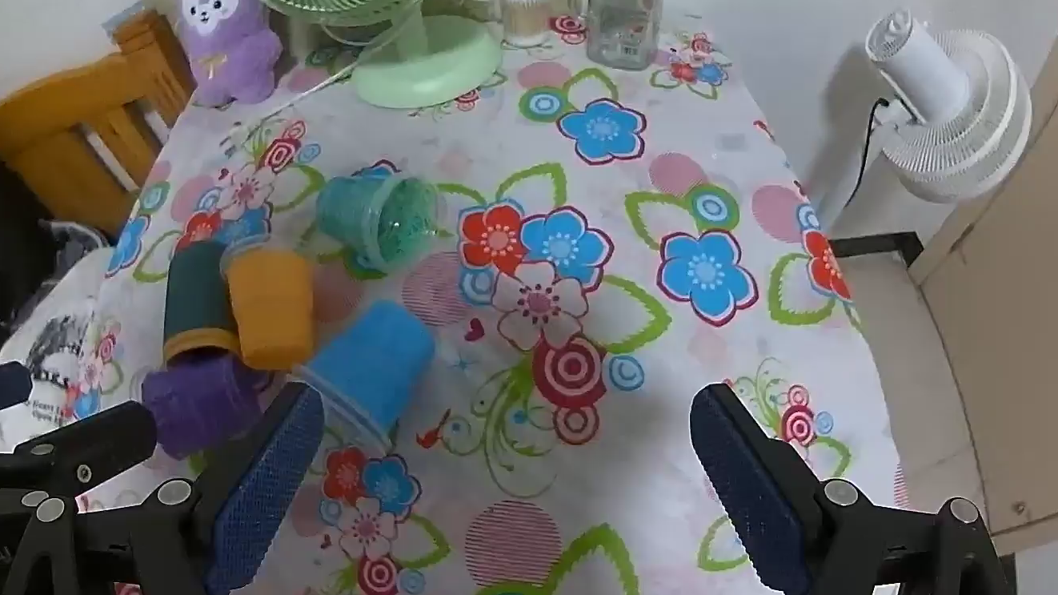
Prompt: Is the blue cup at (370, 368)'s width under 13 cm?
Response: Yes

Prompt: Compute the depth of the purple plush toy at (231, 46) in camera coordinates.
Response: 48 cm

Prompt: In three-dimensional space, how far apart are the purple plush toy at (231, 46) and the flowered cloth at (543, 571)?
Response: 60 cm

